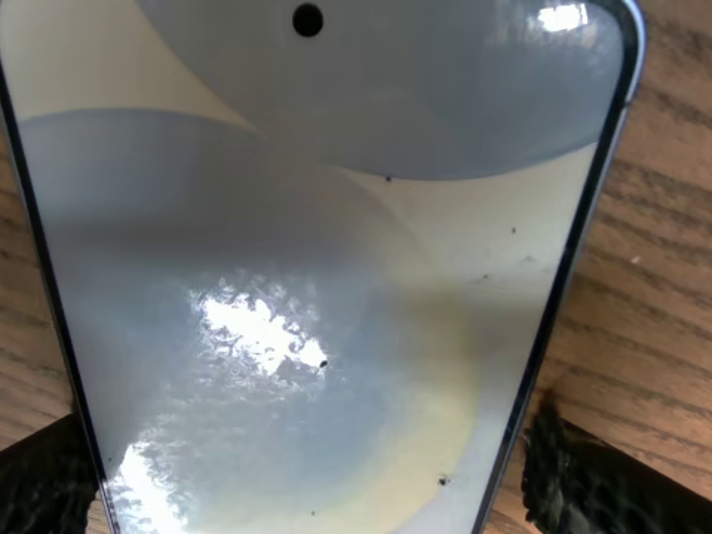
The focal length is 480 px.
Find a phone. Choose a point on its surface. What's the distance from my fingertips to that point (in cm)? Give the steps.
Where the fingertips would meet: pixel (312, 438), depth ≈ 9.5 cm
Phone: pixel (316, 267), depth ≈ 7.5 cm
Forward = object depth - fingertip depth = 7.5 - 9.5 = -2.0 cm
Right of the fingertips ≈ 0.1 cm
Down from the fingertips ≈ -3.4 cm
Straight-line distance = √(forward² + right² + down²) = √((-2.0)² + 0.1² + (-3.4)²) = 3.9 cm
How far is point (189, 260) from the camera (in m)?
0.075
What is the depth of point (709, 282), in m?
0.078
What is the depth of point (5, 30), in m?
0.061
